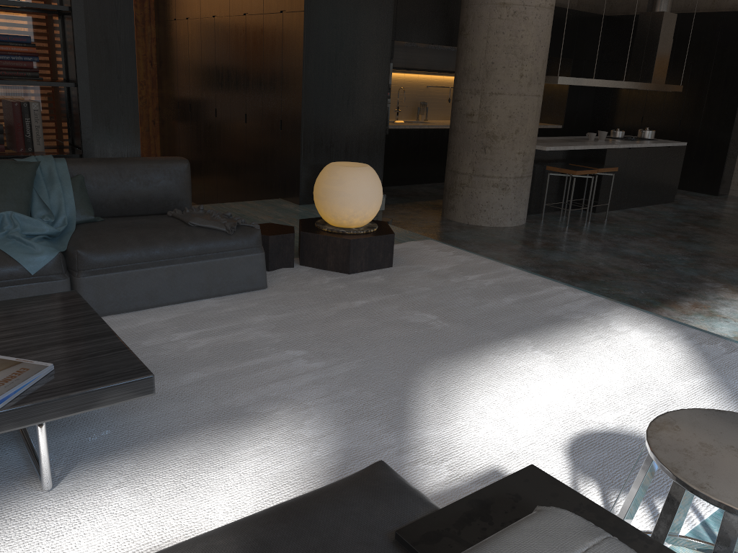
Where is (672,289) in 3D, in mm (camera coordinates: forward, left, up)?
(5714, -2716, -119)

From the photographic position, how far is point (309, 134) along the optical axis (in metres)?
5.94

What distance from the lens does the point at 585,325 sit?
345 centimetres

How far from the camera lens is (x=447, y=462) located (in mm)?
2134

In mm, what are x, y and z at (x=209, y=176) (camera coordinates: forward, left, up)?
(7620, 1903, 1199)

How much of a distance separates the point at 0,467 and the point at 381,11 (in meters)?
5.29

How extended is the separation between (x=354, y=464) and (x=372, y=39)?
492 cm

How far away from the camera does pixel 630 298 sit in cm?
541

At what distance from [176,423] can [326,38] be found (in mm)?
4426

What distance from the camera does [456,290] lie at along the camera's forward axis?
3867 mm

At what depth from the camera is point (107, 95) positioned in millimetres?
4737

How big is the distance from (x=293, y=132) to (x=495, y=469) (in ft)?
14.7

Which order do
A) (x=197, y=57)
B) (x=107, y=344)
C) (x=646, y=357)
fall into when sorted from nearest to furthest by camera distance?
(x=107, y=344) < (x=646, y=357) < (x=197, y=57)

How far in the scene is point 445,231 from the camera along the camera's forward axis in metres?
7.39

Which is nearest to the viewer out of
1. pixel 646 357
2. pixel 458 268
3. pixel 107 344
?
pixel 107 344

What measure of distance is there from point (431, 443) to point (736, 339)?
135 inches

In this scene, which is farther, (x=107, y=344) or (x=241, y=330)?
(x=241, y=330)

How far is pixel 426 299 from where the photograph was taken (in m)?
3.66

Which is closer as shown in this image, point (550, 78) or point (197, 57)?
point (197, 57)

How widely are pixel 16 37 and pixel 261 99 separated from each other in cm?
231

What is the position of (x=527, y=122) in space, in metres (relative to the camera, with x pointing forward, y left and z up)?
(7.50, -1.86, 1.81)

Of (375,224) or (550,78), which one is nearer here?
(375,224)

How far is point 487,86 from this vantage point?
7323mm
